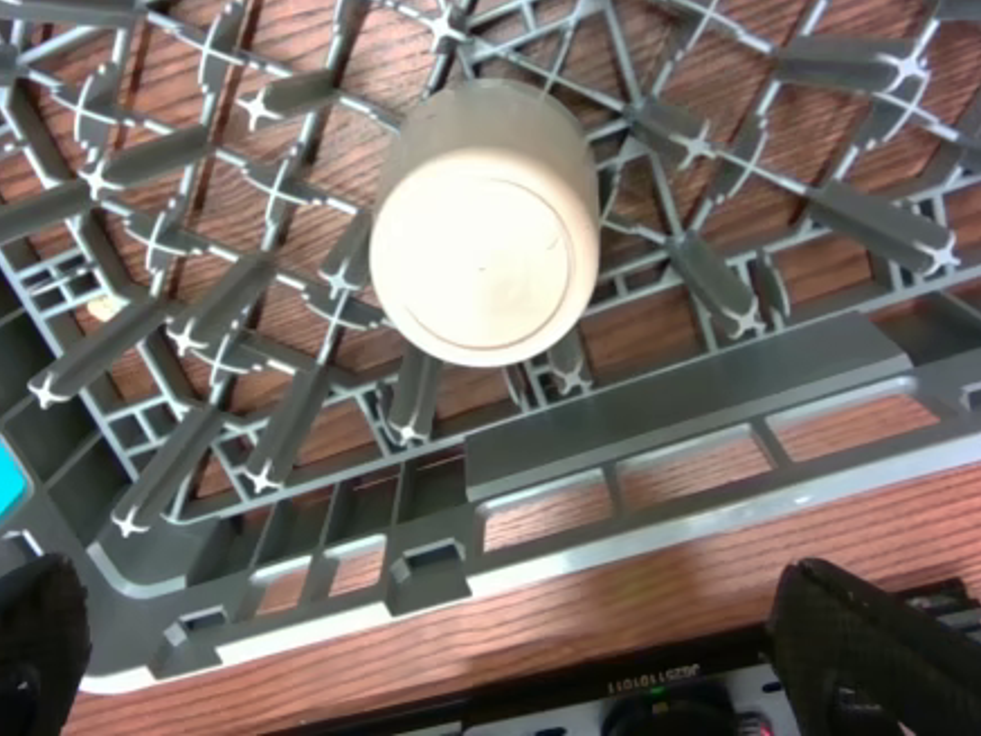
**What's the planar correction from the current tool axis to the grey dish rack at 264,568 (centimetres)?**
6.6 to the left, 13.5 down

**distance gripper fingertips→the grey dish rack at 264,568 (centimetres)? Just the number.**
21.2

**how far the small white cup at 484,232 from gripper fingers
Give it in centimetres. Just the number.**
9.8

